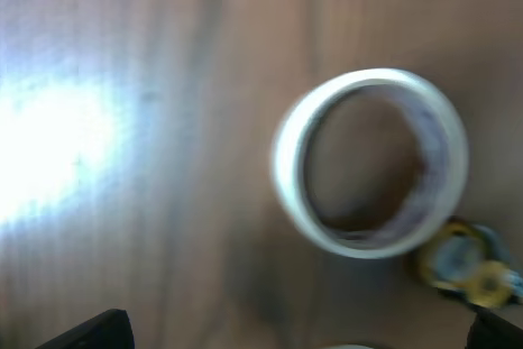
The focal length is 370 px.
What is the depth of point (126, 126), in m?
0.170
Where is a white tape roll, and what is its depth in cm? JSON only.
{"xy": [427, 110], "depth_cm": 17.8}
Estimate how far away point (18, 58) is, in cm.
15.6
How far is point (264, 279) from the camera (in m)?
0.198
